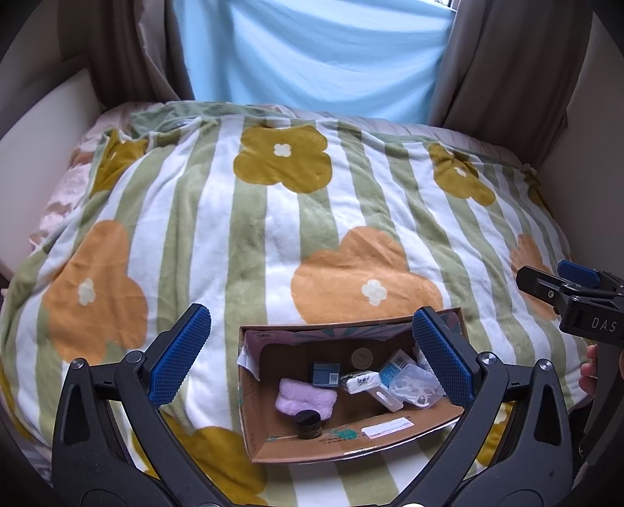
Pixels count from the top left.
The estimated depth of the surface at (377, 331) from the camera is 33.0 cm.
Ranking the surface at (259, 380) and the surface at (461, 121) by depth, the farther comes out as the surface at (461, 121).
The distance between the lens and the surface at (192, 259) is 39.3 cm.
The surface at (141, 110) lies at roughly 60.3 cm from the camera.
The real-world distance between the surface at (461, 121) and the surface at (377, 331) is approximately 99.6 cm.
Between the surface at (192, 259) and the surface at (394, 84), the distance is 102.3 cm.
